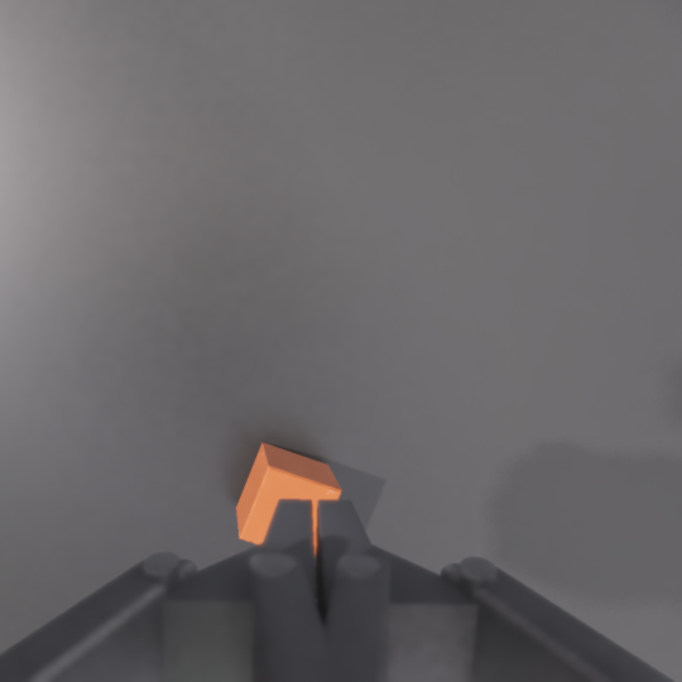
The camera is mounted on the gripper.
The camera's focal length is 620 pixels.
Which is the closer one to the gripper tips, the cube at column 281, row 481 or point column 4, row 307? -> The cube at column 281, row 481.
How far away does point column 543, row 561 sit from the point where this was shot? A rough figure will do. -> About 10 inches.
How much left-right adjustment before the fingers are lined up with point column 556, row 531? A rough figure will do. -> Right 4 inches.
Horizontal alignment with point column 543, row 561 requires moving which way, left or right? -> Right.
Please tell me how far I should go up or down in the gripper's frame to center on point column 543, row 561. A rough figure will do. -> Down 4 inches.
How far does the camera sit from point column 556, row 531? A rough figure will do. -> About 10 inches.
